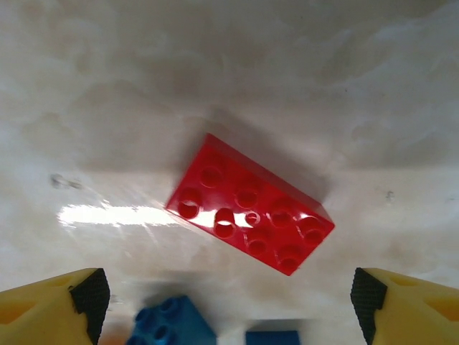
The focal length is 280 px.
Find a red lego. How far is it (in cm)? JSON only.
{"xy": [226, 194], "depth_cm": 10.8}
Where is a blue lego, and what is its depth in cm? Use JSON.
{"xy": [174, 323], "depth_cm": 13.6}
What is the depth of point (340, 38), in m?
0.11
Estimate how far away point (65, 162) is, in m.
0.12
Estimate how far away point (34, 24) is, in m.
0.10
